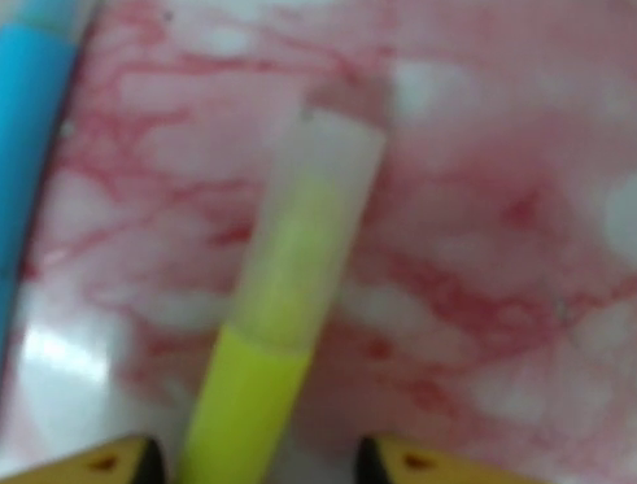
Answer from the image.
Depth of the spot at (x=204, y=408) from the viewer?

Maybe 84 millimeters.

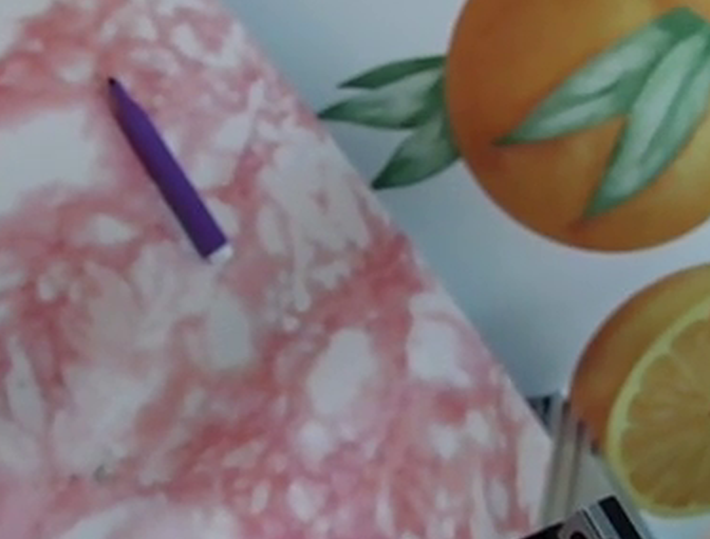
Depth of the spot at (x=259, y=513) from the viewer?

Maybe 385 millimeters.

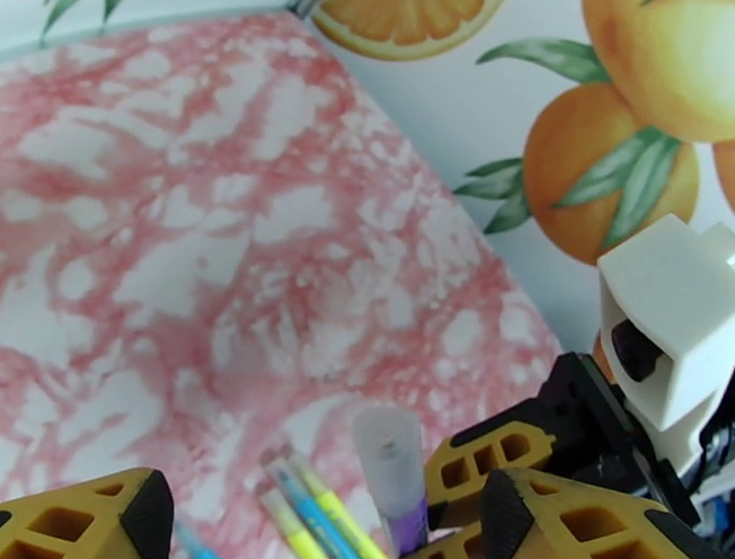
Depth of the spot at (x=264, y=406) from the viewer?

Maybe 336 millimeters.

